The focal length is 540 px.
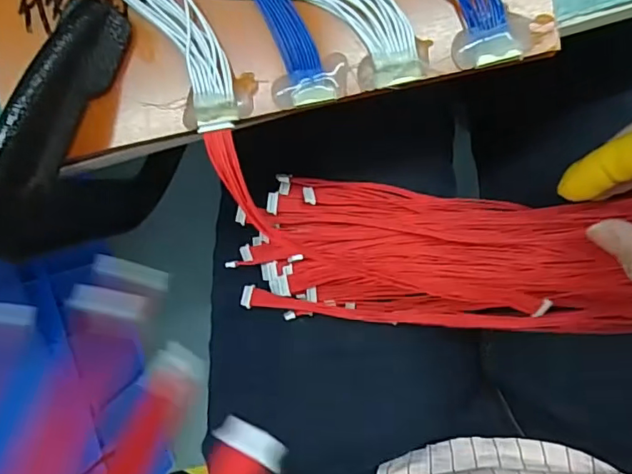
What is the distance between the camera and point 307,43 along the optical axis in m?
0.187

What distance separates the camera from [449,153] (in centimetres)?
35.7

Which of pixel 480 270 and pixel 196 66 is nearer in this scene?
pixel 196 66

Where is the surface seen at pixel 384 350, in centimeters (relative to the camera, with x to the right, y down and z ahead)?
(4.1, 6.7, 31.8)

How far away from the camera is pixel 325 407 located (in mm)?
317

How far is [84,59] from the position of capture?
186 mm

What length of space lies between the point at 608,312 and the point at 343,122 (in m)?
0.187

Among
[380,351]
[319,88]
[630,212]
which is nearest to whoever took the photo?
[319,88]

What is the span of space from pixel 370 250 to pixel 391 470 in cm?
13.0

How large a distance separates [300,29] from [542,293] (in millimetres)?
200

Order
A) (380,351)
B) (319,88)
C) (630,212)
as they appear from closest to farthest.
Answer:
(319,88) → (630,212) → (380,351)

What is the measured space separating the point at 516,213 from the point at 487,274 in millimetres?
37

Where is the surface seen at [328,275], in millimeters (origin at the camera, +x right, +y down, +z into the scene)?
(7, 21, 291)

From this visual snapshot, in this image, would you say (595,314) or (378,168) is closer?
(595,314)

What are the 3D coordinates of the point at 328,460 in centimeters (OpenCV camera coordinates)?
(0.8, 13.4, 32.1)

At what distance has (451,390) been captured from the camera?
344mm

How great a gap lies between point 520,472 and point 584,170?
0.523ft

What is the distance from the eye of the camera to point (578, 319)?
303 millimetres

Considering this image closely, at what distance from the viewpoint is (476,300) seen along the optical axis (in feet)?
0.988

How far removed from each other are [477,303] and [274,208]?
0.126 metres

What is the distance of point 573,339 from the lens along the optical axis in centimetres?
33.2

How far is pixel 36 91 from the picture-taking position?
6.65 inches
